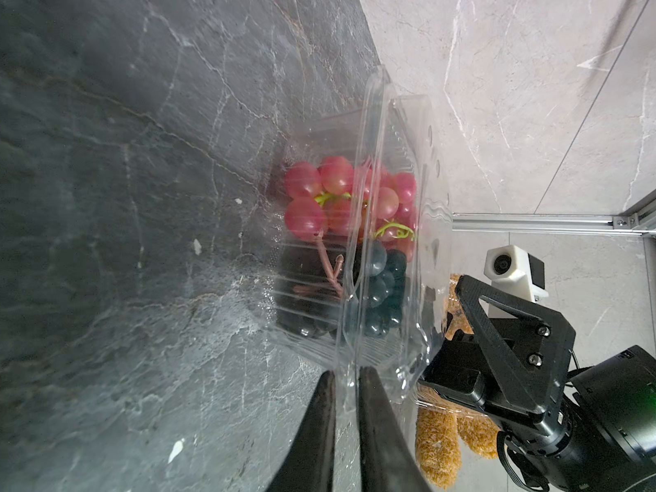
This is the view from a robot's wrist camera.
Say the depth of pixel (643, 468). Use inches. 6.1 in
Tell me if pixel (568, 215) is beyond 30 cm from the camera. Yes
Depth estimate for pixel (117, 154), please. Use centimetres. 8.4 cm
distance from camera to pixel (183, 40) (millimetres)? 98 mm
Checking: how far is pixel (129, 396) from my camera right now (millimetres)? 91 mm
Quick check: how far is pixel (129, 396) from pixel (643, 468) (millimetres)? 269 mm
